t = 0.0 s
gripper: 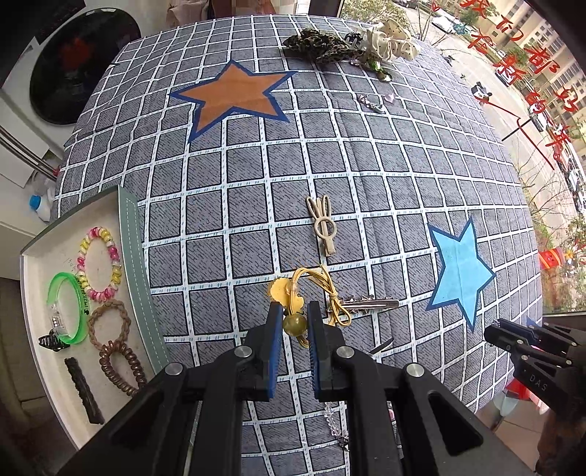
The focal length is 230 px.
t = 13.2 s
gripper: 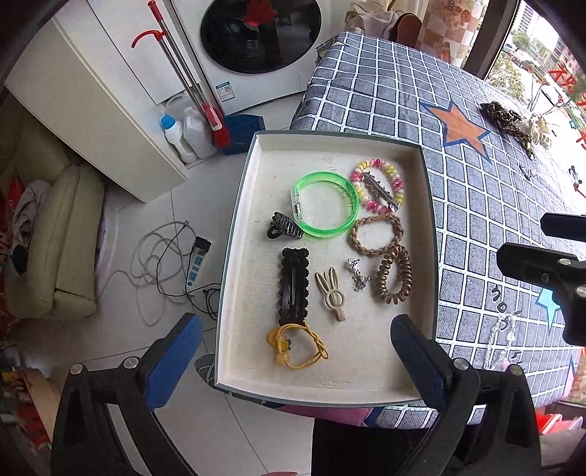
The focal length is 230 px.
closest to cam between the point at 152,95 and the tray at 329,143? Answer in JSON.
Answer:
{"answer": "tray at 329,143"}
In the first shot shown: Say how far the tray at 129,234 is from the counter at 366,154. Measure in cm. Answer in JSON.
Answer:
{"answer_cm": 24.3}
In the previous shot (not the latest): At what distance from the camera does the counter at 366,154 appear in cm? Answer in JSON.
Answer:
{"answer_cm": 21.7}
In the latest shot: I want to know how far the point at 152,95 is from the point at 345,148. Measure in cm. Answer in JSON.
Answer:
{"answer_cm": 100.9}
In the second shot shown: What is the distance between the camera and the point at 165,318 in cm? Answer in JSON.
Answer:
{"answer_cm": 81.4}
